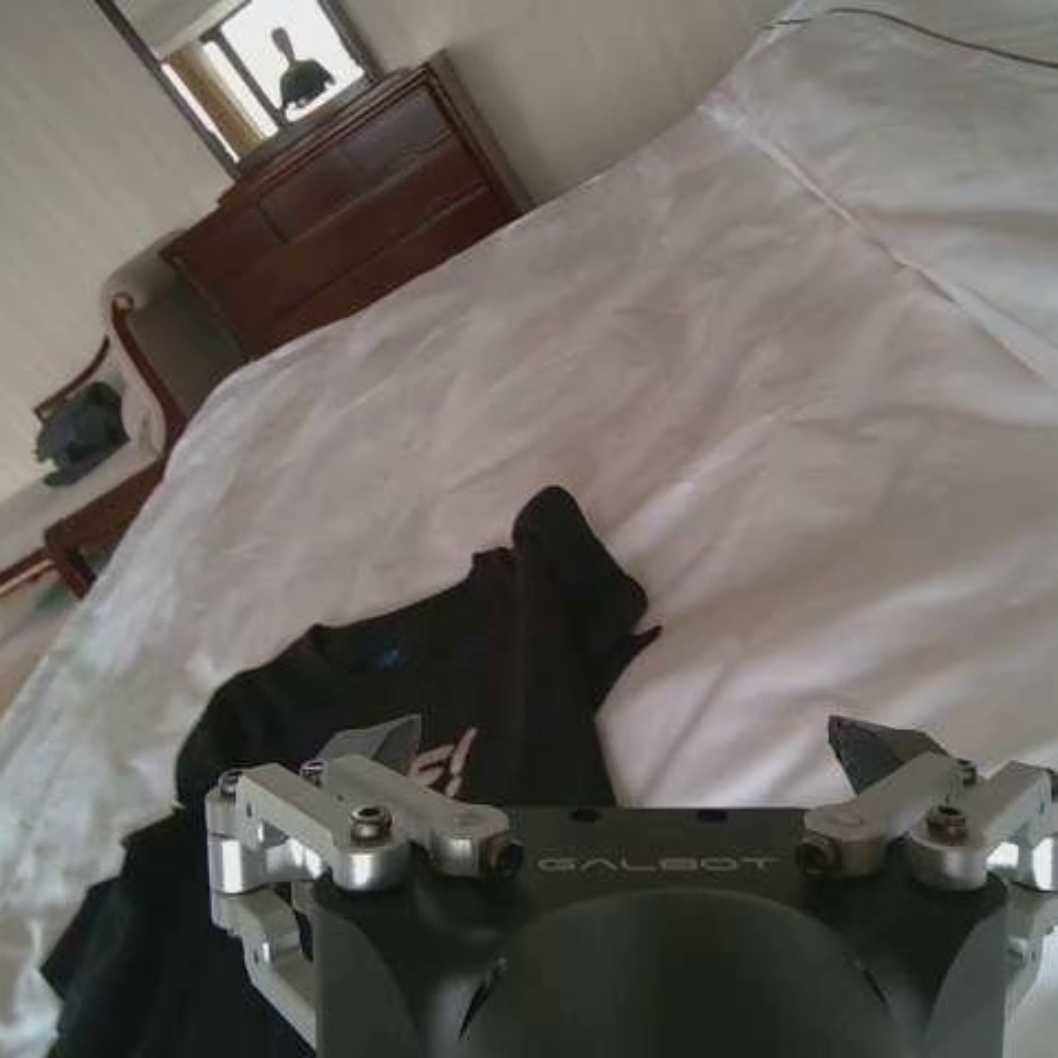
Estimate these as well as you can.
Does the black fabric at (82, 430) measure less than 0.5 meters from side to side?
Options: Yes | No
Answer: Yes
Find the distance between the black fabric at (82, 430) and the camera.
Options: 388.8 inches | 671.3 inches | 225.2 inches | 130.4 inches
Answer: 130.4 inches
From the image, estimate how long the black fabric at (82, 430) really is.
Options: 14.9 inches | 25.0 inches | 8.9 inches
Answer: 14.9 inches
